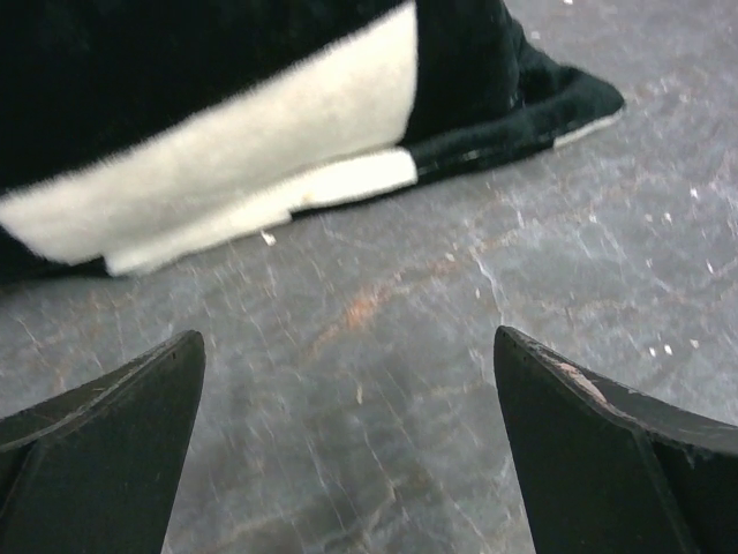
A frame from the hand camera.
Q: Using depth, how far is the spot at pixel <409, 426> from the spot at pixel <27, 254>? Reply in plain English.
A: roughly 15.0 centimeters
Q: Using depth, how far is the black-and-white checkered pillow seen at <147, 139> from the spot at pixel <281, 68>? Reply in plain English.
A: roughly 4.9 centimeters
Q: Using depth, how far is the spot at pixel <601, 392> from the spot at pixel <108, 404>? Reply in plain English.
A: roughly 9.4 centimeters
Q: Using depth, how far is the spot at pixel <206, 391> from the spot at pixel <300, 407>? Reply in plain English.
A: roughly 3.7 centimeters
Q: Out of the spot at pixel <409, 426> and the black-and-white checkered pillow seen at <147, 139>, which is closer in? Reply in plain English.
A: The black-and-white checkered pillow seen at <147, 139> is nearer the lens.
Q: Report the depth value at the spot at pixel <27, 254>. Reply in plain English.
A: Roughly 16.5 centimeters.
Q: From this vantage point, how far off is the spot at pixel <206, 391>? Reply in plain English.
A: 19.3 centimeters.
